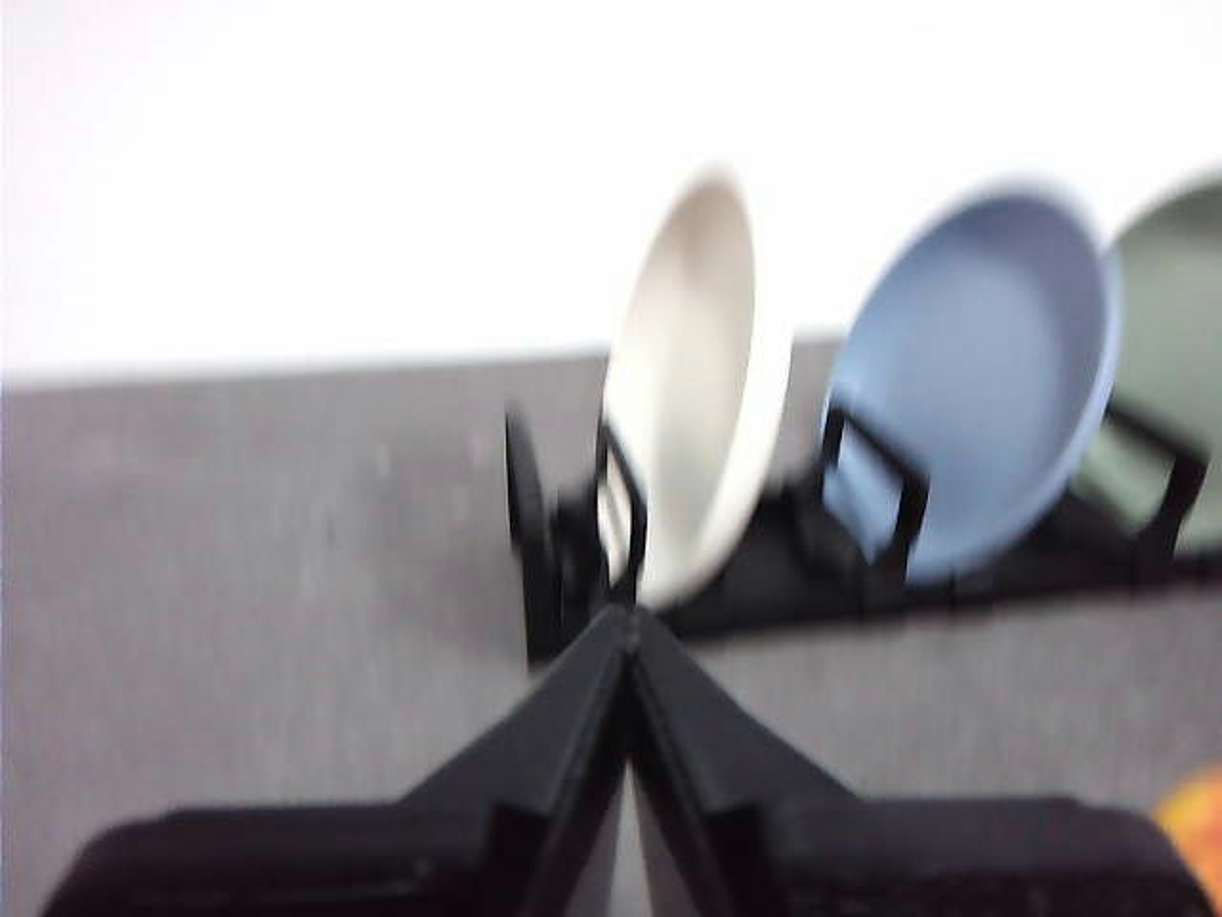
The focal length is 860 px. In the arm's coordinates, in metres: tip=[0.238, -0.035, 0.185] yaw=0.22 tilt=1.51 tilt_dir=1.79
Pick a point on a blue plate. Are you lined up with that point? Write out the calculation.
Blue plate: at (978, 358)
Spot straight below the gripper: below the picture
Gap right in the picture ≈ 0.186 m
Gap up in the picture ≈ 0.338 m
Picture right, in the arm's axes = (cos(yaw), sin(yaw)) = (cos(0.22), sin(0.22)) = (0.976, 0.218)
Picture up, in the arm's axes = (-sin(yaw), cos(yaw)) = (-0.218, 0.976)
Move = gap right · picture right + gap up · picture up = 0.186 · (0.976, 0.218) + 0.338 · (-0.218, 0.976) = (0.108, 0.370) m
Goal = tip + move = (0.238, -0.035) + (0.108, 0.370) = (0.346, 0.335) m
Distance to move = √(0.108² + 0.370²) = 0.385 m
Lined up (within 0.02 m)? 0.385 ≥ 0.02, so no
